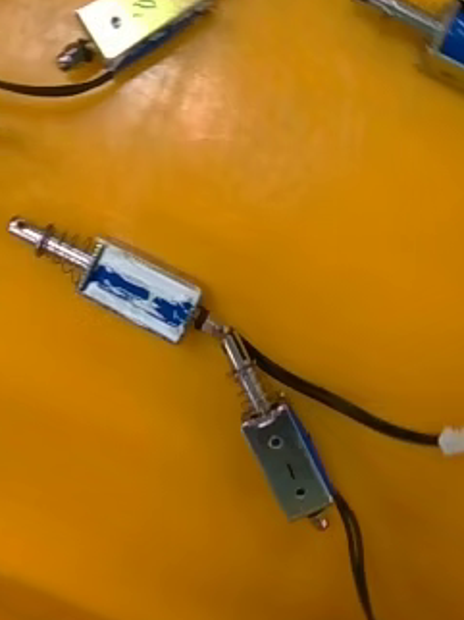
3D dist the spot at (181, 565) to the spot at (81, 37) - 14 cm
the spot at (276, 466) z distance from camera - 19 cm
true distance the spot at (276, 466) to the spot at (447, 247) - 7 cm
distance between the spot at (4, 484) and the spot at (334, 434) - 9 cm
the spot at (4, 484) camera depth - 21 cm
